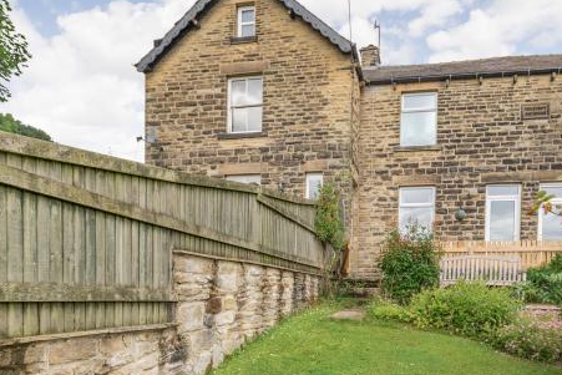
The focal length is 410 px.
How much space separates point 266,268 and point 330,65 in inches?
313

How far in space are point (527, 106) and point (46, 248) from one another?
47.3ft

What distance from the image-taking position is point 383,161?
14222mm

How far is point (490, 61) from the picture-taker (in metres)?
14.8

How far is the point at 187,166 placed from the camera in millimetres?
13918

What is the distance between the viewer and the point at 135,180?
184 inches

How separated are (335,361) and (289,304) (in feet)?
8.26

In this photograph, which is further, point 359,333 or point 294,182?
point 294,182

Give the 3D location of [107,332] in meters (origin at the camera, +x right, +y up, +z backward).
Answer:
(-1.79, -1.50, -4.17)

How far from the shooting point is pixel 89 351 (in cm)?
400

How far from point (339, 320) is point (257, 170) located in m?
6.49

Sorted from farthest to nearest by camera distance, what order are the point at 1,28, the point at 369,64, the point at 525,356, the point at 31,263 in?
the point at 369,64
the point at 1,28
the point at 525,356
the point at 31,263

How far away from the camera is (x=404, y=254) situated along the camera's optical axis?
1006 centimetres

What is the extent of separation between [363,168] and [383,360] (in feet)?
28.9

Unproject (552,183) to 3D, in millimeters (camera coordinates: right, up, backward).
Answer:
(8840, 107, -13157)

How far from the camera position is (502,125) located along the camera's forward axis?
13.5m

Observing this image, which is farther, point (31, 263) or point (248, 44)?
point (248, 44)

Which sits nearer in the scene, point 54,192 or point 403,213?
point 54,192

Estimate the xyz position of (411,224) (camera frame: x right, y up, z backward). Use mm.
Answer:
(4399, -1270, -13576)

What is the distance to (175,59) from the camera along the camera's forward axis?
46.7 feet

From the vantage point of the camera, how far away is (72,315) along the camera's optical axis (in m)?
3.89

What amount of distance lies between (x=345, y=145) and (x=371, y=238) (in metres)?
3.48

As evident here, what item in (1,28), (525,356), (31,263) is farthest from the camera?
(1,28)
